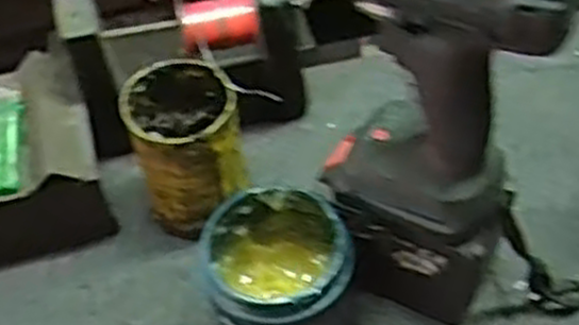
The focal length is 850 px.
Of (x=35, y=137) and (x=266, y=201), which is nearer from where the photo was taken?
(x=266, y=201)

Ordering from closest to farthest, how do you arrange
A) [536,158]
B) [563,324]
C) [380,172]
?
[380,172], [563,324], [536,158]

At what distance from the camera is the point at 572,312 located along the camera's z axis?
580 millimetres

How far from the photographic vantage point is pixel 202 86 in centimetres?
60.8

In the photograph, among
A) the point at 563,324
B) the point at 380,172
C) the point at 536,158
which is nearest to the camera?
the point at 380,172

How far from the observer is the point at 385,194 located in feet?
1.65

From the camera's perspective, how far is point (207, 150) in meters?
0.56

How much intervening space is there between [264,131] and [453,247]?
235 millimetres

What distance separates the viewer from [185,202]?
60.5 centimetres

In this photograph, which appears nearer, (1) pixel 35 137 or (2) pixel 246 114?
(1) pixel 35 137

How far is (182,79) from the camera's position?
0.60 m

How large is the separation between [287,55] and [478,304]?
0.23 meters

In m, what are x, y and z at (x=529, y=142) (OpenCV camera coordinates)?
(0.193, -0.016, 0.683)

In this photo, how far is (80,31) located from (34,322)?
0.670 feet

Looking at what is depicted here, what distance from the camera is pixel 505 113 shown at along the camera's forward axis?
705mm

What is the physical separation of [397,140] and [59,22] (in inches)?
9.77

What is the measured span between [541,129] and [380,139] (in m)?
0.23

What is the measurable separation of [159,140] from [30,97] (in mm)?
119

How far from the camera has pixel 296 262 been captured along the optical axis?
573 mm

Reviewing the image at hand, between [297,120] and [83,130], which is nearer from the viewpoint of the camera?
[83,130]

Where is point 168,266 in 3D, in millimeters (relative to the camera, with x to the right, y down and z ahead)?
(-88, 76, 625)

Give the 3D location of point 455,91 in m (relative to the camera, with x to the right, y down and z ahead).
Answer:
(0.088, -0.037, 0.451)

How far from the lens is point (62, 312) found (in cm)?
60.3
